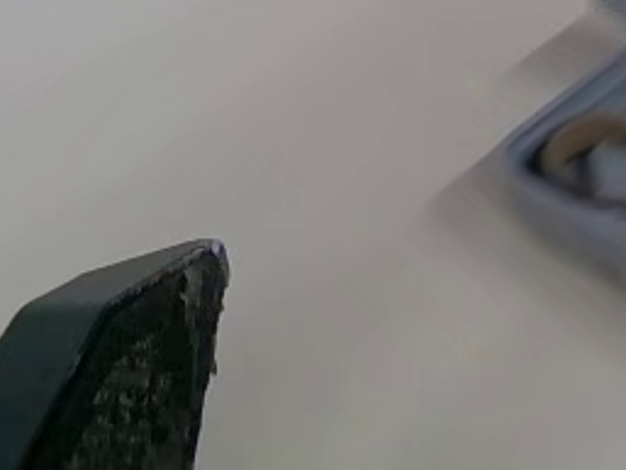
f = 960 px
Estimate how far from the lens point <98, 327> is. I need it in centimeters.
7.7 centimeters
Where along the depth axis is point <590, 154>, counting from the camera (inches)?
11.2 inches
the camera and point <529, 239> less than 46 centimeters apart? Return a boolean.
True
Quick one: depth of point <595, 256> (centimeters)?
26.5 centimeters
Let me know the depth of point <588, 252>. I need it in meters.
0.267 meters
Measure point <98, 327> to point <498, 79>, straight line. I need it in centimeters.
27.8 centimeters
